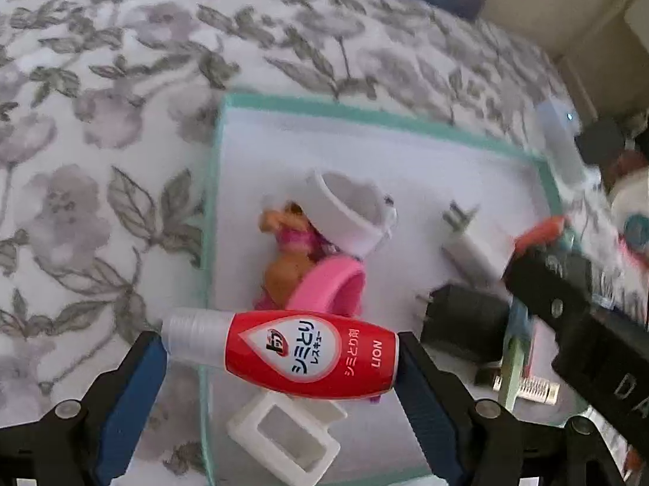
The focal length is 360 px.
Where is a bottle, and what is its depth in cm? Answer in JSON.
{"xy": [310, 354], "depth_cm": 10.1}
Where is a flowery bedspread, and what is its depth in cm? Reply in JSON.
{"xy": [8, 134], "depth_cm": 20.8}
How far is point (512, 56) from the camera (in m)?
0.370
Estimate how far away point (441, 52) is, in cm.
32.3
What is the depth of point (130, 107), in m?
0.231
